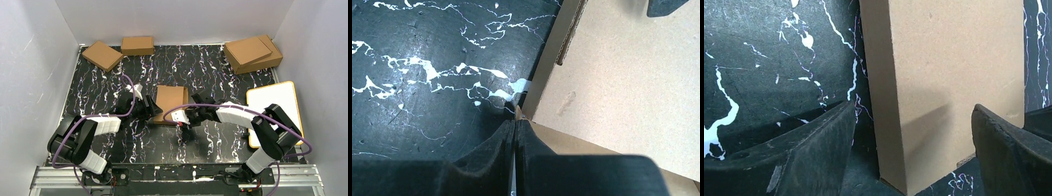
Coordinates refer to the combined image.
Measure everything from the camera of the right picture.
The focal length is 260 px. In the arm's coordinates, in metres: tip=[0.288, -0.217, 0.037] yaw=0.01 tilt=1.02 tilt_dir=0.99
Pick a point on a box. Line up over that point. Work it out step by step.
Box: pixel (946, 34)
Going straight down, the gripper lands at: (911, 109)
Error right in the picture ≈ 0.019 m
Error up in the picture ≈ 0.043 m
Picture right, in the arm's axes = (cos(yaw), sin(yaw)) = (cos(0.01), sin(0.01)) = (1.000, 0.010)
Picture up, in the arm's axes = (-sin(yaw), cos(yaw)) = (-0.010, 1.000)
Move = error right · picture right + error up · picture up = 0.019 · (1.000, 0.010) + 0.043 · (-0.010, 1.000) = (0.019, 0.043) m
Goal = tip + move = (0.288, -0.217) + (0.019, 0.043) = (0.307, -0.174) m
Length of the move = √(0.019² + 0.043²) = 0.047 m
Already lined up (within 0.02 m)? 0.047 ≥ 0.02, so no
